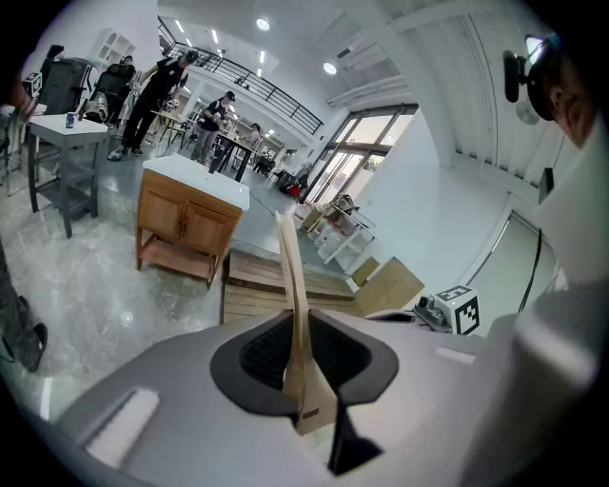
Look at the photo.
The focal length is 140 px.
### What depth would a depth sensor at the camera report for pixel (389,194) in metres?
2.28

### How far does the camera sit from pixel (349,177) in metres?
3.60

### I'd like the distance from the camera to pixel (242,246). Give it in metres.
1.30

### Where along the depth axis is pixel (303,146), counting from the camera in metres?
6.00

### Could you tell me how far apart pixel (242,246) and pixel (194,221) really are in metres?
0.65

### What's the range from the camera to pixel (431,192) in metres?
1.72

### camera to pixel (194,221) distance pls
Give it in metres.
0.67

